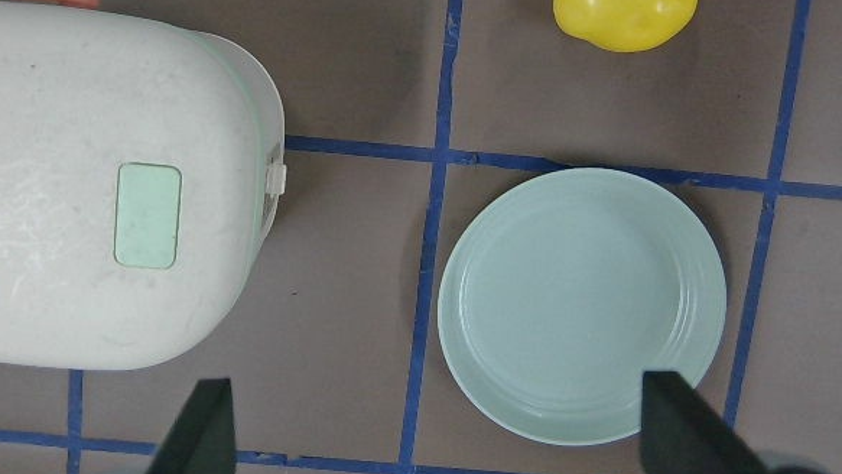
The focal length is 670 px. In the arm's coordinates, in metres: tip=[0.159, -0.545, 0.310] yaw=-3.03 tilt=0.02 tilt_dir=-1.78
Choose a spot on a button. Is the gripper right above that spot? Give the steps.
Button: at (146, 188)
Spot straight below the gripper: (399, 194)
Offset right in the picture ~ -0.110 m
Offset up in the picture ~ 0.032 m
Picture right, in the arm's axes = (cos(yaw), sin(yaw)) = (cos(-3.03), sin(-3.03)) = (-0.994, -0.111)
Picture up, in the arm's axes = (-sin(yaw), cos(yaw)) = (0.111, -0.994)
Move = offset right * picture right + offset up * picture up = -0.110 * (-0.994, -0.111) + 0.032 * (0.111, -0.994) = (0.113, -0.020) m
Goal = tip + move = (0.159, -0.545) + (0.113, -0.020) = (0.272, -0.565) m
Distance to move = sqrt(0.113**2 + (-0.020)**2) = 0.115 m
Lined up (within 0.02 m)? 0.115 >= 0.02, so no
